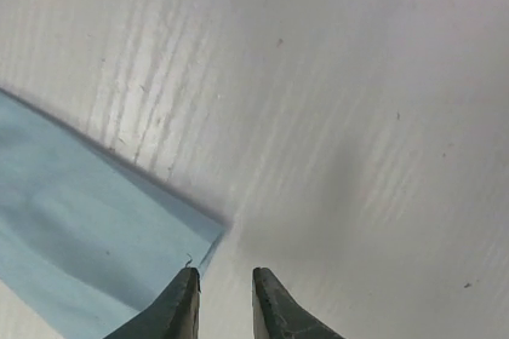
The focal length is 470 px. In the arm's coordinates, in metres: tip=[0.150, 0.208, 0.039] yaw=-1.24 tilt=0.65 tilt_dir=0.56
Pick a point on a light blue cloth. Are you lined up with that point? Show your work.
Light blue cloth: at (84, 239)
Going straight down, the gripper lands at: (240, 247)
Gap right in the image ~ -0.063 m
Gap up in the image ~ 0.001 m
Image right, in the arm's axes = (cos(yaw), sin(yaw)) = (cos(-1.24), sin(-1.24)) = (0.325, -0.946)
Image up, in the arm's axes = (-sin(yaw), cos(yaw)) = (0.946, 0.325)
Move = gap right * image right + gap up * image up = -0.063 * (0.325, -0.946) + 0.001 * (0.946, 0.325) = (-0.020, 0.060) m
New position = tip + move = (0.150, 0.208) + (-0.020, 0.060) = (0.130, 0.268) m
Length of the move = sqrt((-0.020)**2 + 0.060**2) = 0.063 m
Lined up (within 0.02 m)? 0.063 >= 0.02, so no
